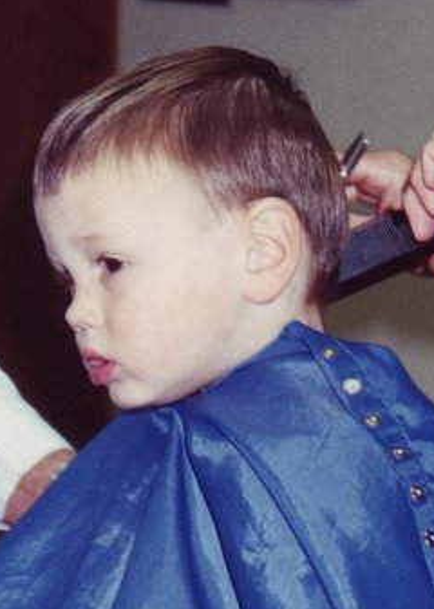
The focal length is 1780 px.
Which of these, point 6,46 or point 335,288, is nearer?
point 335,288

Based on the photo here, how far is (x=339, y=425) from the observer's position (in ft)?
4.07

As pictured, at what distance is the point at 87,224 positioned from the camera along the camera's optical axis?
1.27 meters

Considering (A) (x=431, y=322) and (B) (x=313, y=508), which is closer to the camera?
(B) (x=313, y=508)

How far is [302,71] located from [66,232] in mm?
3405

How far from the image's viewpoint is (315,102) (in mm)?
4631

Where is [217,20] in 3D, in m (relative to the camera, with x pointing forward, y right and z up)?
(4.81, 0.00, 0.75)

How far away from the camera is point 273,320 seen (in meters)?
1.33

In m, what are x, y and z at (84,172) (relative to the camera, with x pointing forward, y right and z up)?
(1.27, -0.09, 0.09)

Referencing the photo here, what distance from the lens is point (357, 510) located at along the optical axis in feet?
3.94

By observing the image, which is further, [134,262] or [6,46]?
[6,46]

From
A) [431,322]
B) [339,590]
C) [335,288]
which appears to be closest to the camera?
[339,590]

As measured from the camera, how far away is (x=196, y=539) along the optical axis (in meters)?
1.21

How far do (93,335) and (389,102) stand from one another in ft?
10.8

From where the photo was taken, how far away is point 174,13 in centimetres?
488

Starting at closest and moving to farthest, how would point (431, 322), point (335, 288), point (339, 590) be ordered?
point (339, 590) → point (335, 288) → point (431, 322)

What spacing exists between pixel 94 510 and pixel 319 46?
344cm

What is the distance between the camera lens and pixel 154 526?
4.00ft

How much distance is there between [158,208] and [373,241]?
0.74ft

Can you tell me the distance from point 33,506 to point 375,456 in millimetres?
270

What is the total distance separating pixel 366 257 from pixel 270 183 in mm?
141

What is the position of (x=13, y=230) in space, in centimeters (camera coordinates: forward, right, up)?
(506, -57, 21)

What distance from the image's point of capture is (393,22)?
4.48 metres
